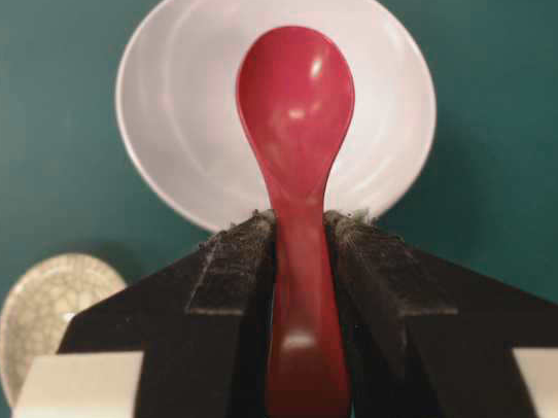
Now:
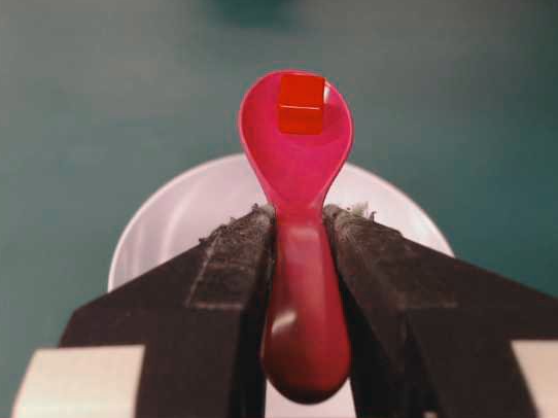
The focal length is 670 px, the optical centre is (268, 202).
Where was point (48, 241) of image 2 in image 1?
[59, 43]
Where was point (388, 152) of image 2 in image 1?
out of view
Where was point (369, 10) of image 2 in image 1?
out of view
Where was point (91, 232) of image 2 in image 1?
[98, 35]
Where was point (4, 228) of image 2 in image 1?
[17, 27]
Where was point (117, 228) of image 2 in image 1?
[123, 32]
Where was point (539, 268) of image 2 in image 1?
[517, 91]
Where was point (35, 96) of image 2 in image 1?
out of view
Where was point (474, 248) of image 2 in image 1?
[459, 69]
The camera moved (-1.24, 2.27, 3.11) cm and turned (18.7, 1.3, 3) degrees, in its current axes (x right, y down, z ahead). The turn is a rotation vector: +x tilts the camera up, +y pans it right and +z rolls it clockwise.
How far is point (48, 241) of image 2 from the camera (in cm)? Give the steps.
Match in image 1: (59, 43)
Lens distortion: small
With the camera's turn undone = (59, 43) rotated by (-18.7, -1.3, -3) degrees = (44, 276)
Shift in y = 276 - 241 = 35 px
Pixels from centre = 276 - 202 = 74 px
Depth = (focal length * move down - pixels from centre * move ahead) / shift = (670 * 2.27 - 74 * 3.11) / 35 = (1520.9 - 230.14) / 35 = 1290.76 / 35 = 36.9 cm
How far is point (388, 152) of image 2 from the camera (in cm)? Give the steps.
Match in image 1: out of view, so can't triangulate
Estimated depth ~ 44.0 cm
